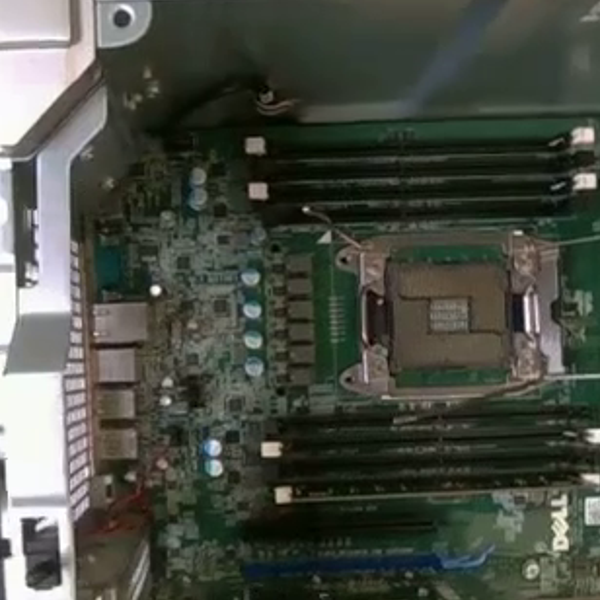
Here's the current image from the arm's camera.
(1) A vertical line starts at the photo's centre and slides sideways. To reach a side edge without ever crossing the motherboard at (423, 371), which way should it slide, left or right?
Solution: left
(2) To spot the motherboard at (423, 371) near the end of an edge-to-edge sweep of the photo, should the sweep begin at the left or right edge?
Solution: left
